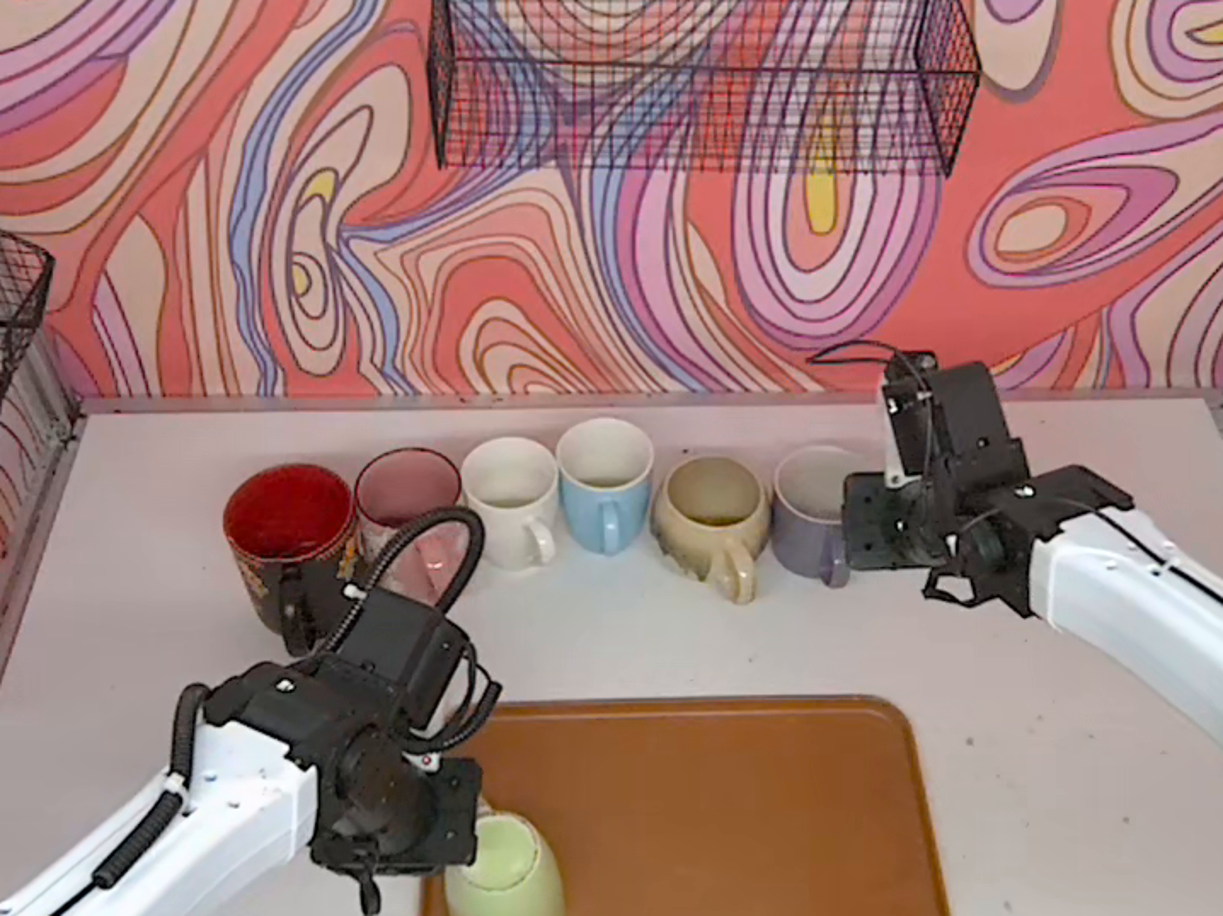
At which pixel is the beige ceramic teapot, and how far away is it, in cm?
(712, 503), 111.0 cm
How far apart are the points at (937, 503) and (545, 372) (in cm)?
57.5
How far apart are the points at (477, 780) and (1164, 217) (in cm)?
81.0
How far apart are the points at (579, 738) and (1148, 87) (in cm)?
70.7
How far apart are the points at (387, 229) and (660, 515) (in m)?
0.36
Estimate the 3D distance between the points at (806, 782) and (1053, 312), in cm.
54.1
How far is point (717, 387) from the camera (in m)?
1.27
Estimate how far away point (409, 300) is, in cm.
118.1
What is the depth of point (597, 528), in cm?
102.6
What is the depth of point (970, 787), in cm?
97.7
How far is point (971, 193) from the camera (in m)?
1.10
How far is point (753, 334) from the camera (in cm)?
122.4
